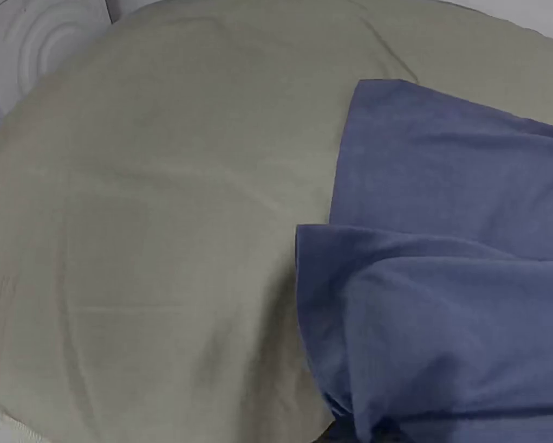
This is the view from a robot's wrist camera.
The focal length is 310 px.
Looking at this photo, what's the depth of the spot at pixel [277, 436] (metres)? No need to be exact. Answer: Depth: 0.13m.
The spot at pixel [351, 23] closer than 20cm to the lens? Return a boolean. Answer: false
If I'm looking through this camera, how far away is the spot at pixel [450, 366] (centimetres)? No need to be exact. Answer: Approximately 12cm.
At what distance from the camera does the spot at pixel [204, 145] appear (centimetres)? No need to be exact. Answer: That's 26cm.
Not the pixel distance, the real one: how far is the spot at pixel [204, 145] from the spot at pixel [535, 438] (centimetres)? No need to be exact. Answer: Around 32cm.
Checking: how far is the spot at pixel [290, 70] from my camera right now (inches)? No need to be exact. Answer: It's 13in away.
